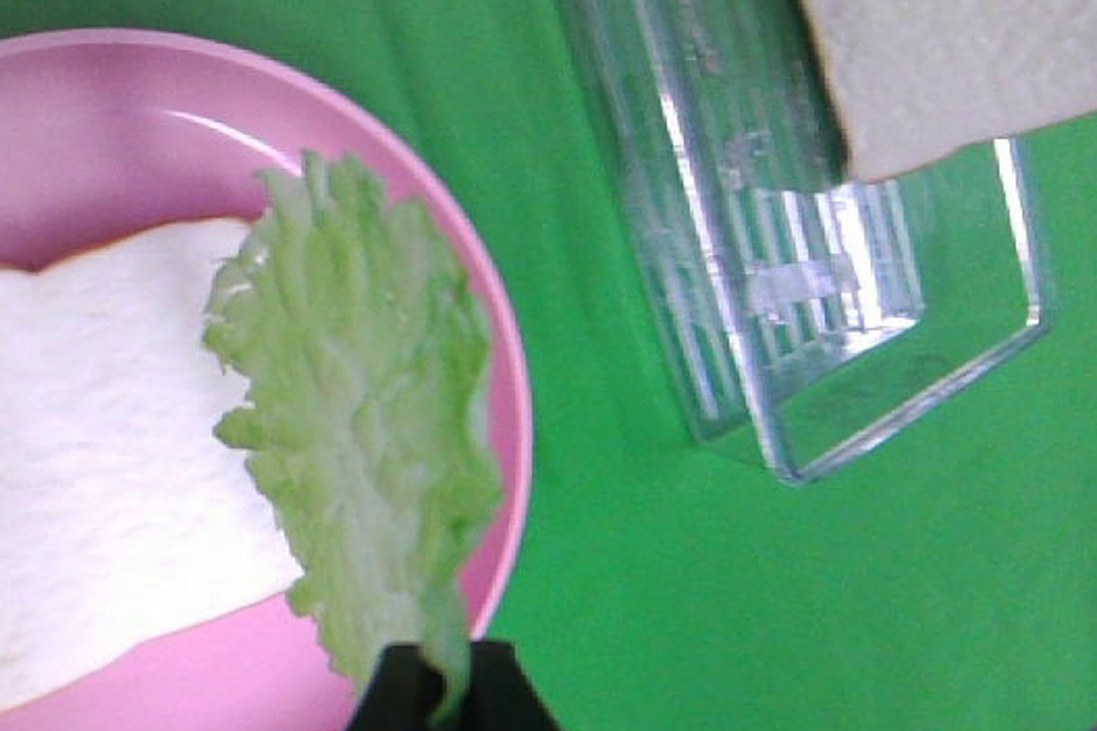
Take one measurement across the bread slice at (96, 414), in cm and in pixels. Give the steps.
Real size ~ 9.4 cm
Edge pixels: (52, 267), (162, 635)
Size in the image = sqrt((162 - 52)**2 + (635 - 267)**2) = 384 px
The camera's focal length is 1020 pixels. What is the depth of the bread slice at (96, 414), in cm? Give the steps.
Depth = focal length * real size / size in the image = 1020 * 9.4 / 384 = 25.0 cm
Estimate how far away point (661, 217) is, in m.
0.33
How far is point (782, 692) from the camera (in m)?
0.40
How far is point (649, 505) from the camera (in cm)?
36.0
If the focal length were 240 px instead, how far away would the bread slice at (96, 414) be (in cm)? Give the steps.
Depth = focal length * real size / size in the image = 240 * 9.4 / 384 = 5.9 cm
